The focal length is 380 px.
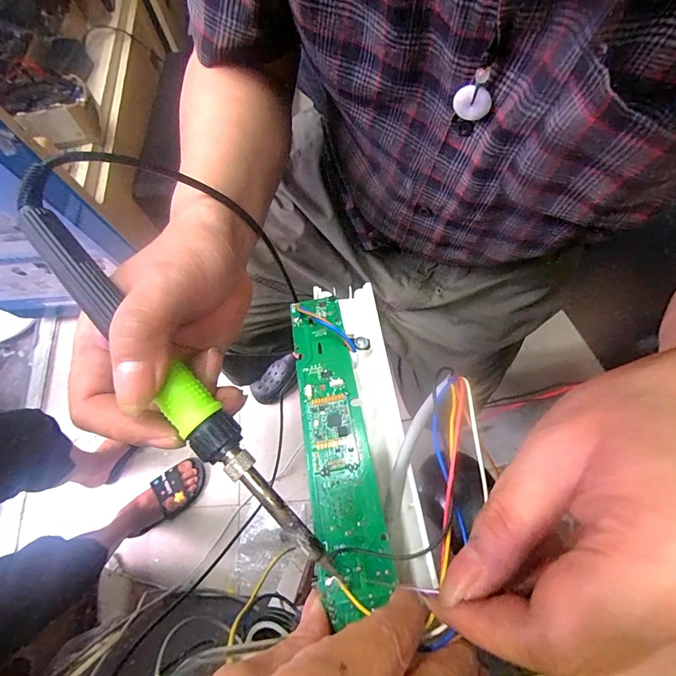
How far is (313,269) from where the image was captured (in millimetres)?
523

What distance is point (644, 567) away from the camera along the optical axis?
0.11 meters

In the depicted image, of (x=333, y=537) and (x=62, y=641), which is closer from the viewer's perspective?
(x=333, y=537)

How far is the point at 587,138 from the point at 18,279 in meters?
1.16

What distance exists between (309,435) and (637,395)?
0.481ft

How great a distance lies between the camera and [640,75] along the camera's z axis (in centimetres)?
19.6

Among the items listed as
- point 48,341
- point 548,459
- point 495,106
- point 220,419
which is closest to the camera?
point 548,459

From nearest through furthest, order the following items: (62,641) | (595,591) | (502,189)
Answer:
(595,591)
(502,189)
(62,641)

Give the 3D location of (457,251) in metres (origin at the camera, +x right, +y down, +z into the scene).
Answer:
(0.126, -0.092, 0.406)

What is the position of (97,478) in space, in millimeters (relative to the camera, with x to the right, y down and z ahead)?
(-628, 361, 988)

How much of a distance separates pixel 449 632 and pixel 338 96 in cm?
36.5

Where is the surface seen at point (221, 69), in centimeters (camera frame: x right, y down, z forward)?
(-9.8, -22.6, 30.8)

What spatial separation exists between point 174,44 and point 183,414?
1204 millimetres

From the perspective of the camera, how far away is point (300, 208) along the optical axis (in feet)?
1.61

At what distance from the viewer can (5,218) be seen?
25.83 inches

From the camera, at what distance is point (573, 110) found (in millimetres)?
203

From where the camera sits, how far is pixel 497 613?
126mm

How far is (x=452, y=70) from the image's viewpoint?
25.1cm

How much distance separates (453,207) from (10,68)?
81.7 centimetres

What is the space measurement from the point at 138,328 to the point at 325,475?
117 millimetres

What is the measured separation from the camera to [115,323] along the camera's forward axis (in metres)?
0.15

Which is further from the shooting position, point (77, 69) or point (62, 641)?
point (62, 641)

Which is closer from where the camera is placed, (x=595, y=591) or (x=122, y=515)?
(x=595, y=591)
